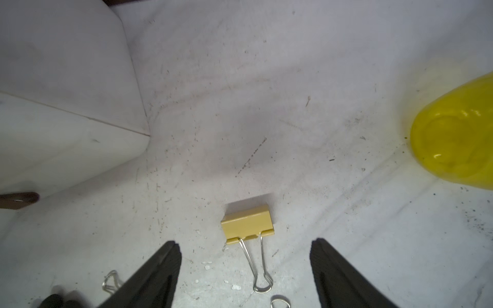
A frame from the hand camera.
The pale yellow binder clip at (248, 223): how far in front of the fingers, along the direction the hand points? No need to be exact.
Roughly 7 cm
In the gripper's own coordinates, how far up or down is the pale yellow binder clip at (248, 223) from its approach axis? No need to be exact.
5 cm down
